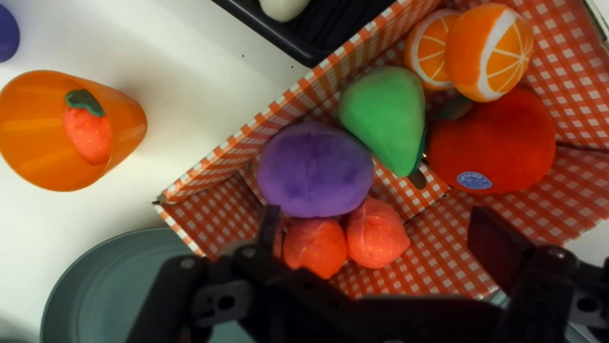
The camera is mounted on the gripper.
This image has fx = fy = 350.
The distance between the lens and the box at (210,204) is 25.4 centimetres.
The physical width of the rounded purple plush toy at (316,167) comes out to 8.1 centimetres.
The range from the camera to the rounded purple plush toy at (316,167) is 24.0 centimetres.
